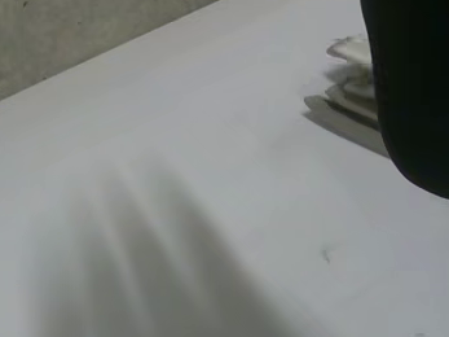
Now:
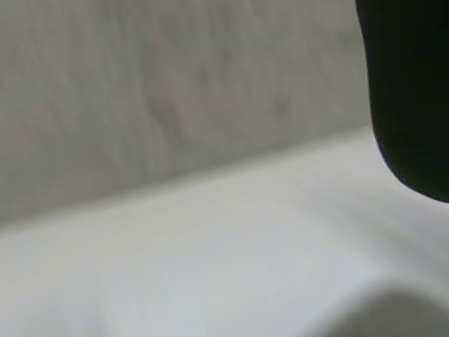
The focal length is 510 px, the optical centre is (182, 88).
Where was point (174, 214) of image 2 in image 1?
[222, 19]
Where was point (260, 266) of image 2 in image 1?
[321, 26]
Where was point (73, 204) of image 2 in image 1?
[120, 37]
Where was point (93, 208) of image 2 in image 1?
[141, 37]
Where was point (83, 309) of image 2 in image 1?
[161, 94]
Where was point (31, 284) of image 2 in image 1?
[104, 94]
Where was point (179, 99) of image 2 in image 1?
out of view
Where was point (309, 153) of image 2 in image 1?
out of view
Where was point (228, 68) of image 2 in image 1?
out of view
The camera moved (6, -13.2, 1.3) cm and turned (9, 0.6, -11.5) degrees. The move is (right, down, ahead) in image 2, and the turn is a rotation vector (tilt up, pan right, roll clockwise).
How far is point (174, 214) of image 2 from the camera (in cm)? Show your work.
Match in image 1: (222, 19)
Lens distortion: small
Without the rotation = (222, 19) rotated by (-9, -0.6, 11.5) degrees = (221, 108)
Shift in y = 108 - 214 = -106 px
Pixels from centre = 108 - 88 = 20 px
Depth = (focal length × move down - pixels from centre × move ahead) / shift = (510 × (-13.2) - 20 × 1.3) / (-106) = (-6732 - 26) / (-106) = -6758 / (-106) = 63.8 cm
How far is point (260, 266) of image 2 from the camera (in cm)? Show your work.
Match in image 1: (321, 26)
Lens distortion: small
Without the rotation = (321, 26) rotated by (-9, -0.6, 11.5) degrees = (316, 134)
Shift in y = 134 - 266 = -132 px
Pixels from centre = 134 - 88 = 46 px
Depth = (focal length × move down - pixels from centre × move ahead) / shift = (510 × (-13.2) - 46 × 1.3) / (-132) = (-6732 - 59.8) / (-132) = -6791.8 / (-132) = 51.5 cm
